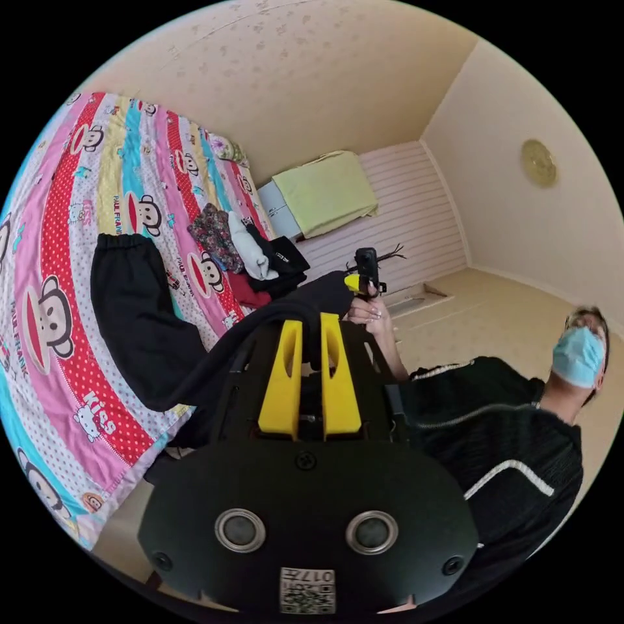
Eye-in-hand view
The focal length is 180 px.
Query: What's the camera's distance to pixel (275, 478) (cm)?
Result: 4.1 centimetres
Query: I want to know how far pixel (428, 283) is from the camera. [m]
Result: 2.299 metres
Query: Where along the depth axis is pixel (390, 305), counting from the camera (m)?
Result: 2.394 metres
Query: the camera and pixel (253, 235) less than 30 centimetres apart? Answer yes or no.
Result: no
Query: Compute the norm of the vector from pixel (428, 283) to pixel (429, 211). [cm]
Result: 101.6 centimetres
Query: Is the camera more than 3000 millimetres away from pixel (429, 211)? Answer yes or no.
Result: no
